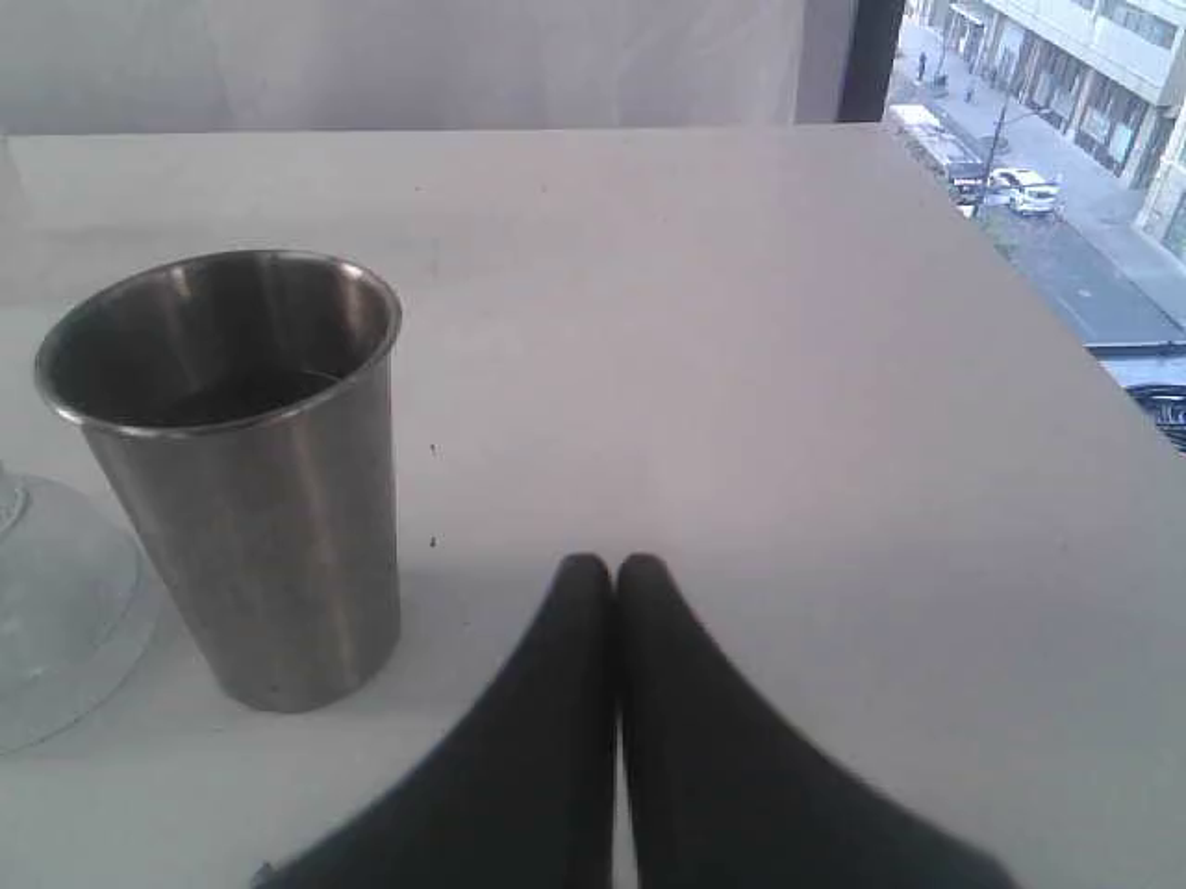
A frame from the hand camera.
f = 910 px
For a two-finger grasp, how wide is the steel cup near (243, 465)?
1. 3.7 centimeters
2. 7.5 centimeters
2

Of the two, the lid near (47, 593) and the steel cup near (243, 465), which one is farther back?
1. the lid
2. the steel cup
1

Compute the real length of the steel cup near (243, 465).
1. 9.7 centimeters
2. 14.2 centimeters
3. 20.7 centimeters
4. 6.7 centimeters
2

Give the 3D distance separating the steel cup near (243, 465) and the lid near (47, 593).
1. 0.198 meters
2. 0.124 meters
2

